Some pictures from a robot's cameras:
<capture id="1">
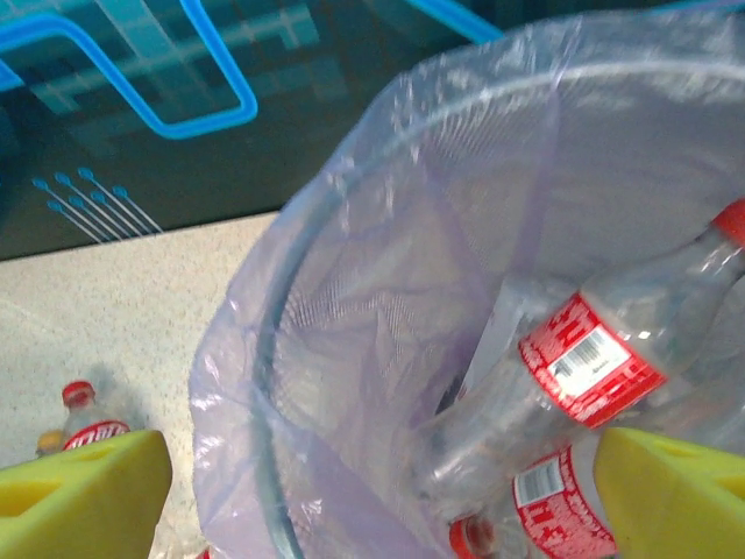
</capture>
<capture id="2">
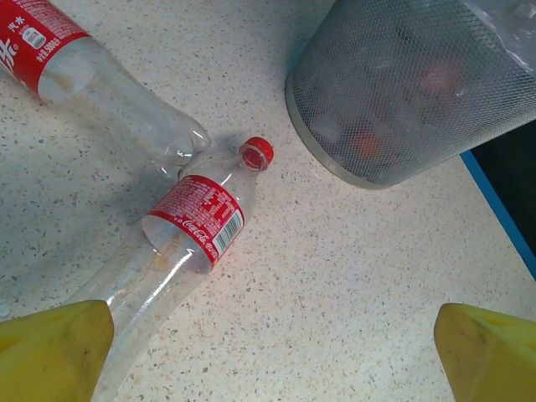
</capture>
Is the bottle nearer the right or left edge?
left
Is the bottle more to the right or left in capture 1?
right
